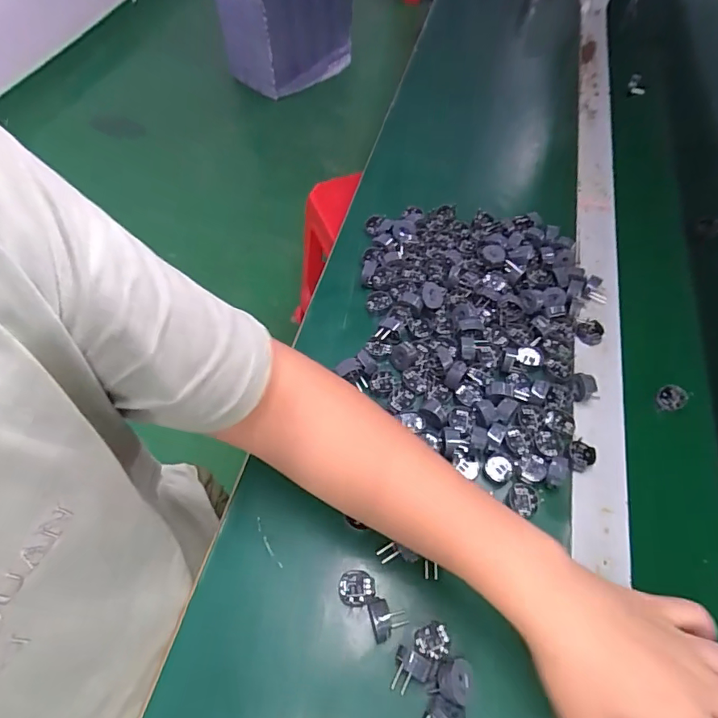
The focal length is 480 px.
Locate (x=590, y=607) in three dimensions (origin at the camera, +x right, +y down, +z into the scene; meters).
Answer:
(0.134, 0.145, 0.280)

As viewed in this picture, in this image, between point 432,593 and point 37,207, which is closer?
point 37,207

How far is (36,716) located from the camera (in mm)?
273

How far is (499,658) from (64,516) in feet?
1.037

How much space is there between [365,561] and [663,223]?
1.903ft

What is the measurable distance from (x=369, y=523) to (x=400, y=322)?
23.7cm

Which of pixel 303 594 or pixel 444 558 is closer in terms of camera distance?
pixel 444 558

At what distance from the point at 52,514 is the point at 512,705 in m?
0.334

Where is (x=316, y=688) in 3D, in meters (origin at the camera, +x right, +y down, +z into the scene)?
(-0.032, 0.251, 0.367)

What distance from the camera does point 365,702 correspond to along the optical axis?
1.179 feet

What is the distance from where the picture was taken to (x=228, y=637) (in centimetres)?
38.6

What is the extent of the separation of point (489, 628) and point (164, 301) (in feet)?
1.100

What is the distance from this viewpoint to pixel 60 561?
259 mm

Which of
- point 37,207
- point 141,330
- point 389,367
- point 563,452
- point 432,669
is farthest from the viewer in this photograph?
point 389,367

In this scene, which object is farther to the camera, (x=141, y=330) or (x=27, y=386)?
(x=141, y=330)

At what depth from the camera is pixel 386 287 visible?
0.556 metres

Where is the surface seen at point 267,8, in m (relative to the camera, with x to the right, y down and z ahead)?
(-0.325, -1.243, 1.707)

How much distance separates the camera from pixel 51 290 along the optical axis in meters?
0.223

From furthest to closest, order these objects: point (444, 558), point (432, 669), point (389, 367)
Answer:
point (389, 367)
point (432, 669)
point (444, 558)

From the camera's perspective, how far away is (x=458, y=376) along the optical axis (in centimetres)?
48.2

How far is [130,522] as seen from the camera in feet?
1.015

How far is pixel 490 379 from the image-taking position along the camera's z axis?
48.9 cm

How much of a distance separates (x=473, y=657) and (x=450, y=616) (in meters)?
0.031
